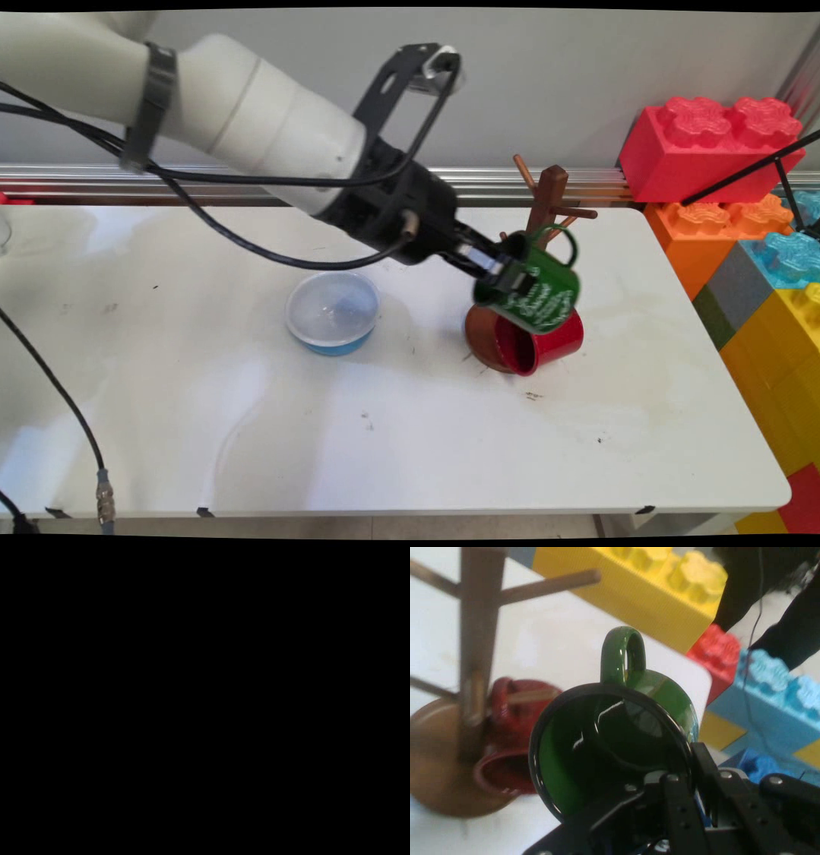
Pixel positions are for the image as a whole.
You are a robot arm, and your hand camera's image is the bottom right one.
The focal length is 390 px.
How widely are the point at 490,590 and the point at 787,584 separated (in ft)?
7.47

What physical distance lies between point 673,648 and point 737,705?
25.5 centimetres

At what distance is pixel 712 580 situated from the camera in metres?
0.91

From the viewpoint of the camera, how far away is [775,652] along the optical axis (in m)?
1.16

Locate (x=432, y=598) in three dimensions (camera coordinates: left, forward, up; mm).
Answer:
(252, 541, 142)

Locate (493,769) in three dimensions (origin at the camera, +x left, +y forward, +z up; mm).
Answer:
(124, 397, -70)

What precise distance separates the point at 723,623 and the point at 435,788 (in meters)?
1.00

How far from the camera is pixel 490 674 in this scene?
292mm

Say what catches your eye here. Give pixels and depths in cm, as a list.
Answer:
- bricks [666,586]: 90.5 cm
- wooden stand [474,657]: 26.7 cm

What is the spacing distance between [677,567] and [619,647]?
780mm

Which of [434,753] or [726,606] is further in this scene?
[726,606]

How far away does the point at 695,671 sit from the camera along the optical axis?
651 millimetres

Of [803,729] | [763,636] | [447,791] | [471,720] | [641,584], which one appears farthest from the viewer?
[763,636]

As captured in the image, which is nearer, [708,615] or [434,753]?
[434,753]

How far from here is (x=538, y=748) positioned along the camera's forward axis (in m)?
0.20

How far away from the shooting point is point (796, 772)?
1.21 metres

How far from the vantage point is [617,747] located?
23.7cm

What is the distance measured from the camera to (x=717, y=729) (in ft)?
3.98
